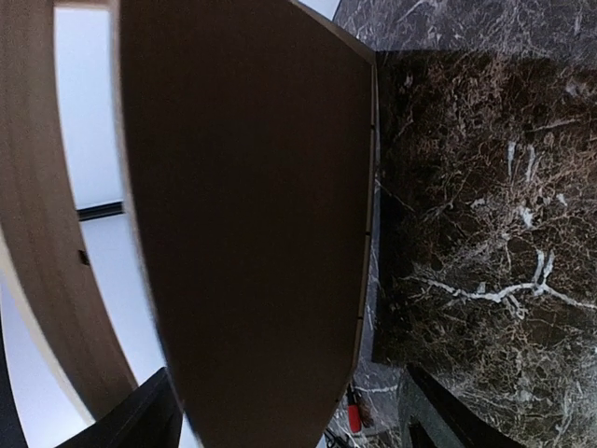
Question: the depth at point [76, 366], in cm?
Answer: That's 6.7 centimeters.

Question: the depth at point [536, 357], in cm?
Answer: That's 16.6 centimeters.

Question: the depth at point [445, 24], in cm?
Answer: That's 19.9 centimeters.

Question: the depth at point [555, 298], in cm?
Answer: That's 15.2 centimeters.

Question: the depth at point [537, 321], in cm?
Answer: That's 16.7 centimeters.

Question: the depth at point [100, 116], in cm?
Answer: That's 48.3 centimeters.

